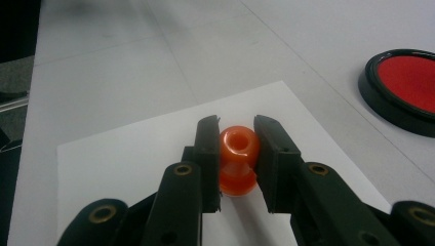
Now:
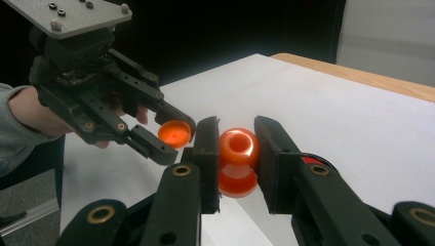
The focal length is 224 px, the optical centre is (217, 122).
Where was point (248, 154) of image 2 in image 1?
moved
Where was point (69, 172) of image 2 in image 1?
[48, 27]
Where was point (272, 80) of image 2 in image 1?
out of view
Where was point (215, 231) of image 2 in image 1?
hidden
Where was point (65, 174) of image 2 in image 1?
[41, 29]
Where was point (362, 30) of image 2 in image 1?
out of view
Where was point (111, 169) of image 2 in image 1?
[109, 32]
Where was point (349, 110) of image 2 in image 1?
out of view
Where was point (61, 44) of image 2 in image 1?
out of view
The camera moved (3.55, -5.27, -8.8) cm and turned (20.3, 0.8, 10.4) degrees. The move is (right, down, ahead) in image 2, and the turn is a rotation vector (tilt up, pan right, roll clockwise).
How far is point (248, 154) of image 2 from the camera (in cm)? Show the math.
Match in image 1: it moved, so can't triangulate
Depth ~ 8.3 cm
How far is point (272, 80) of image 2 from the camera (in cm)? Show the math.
Match in image 1: out of view, so can't triangulate
Depth ~ 46.7 cm
